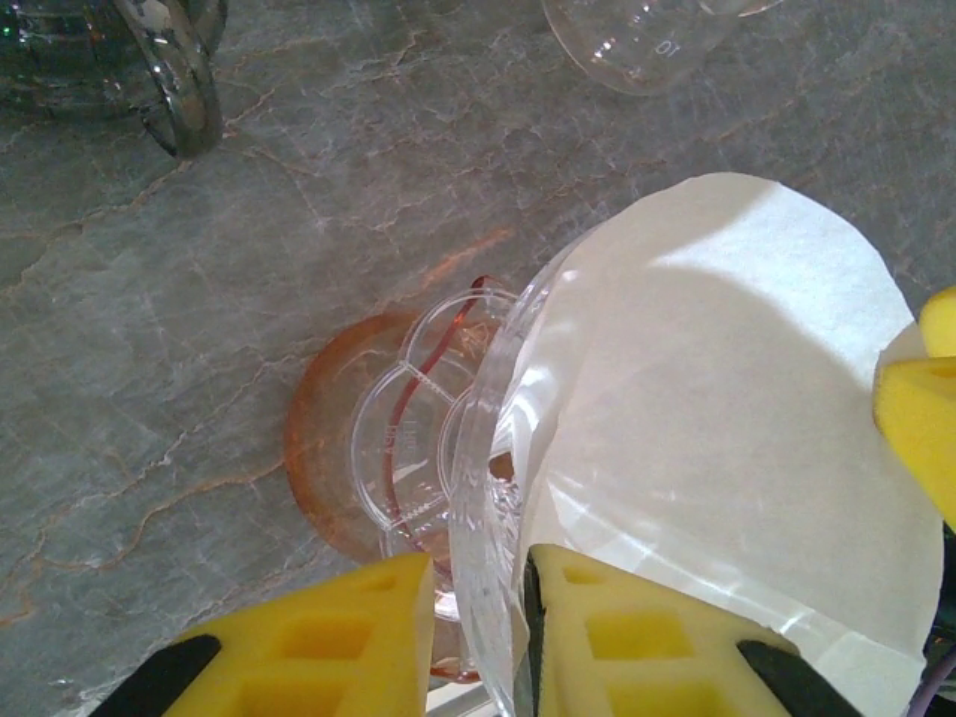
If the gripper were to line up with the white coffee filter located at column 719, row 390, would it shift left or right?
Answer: Right.
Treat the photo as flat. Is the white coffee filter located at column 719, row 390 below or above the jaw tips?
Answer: Above.
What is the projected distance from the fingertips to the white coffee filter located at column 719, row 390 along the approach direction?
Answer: 0.042 m.
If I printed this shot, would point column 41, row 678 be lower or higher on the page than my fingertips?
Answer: Lower.
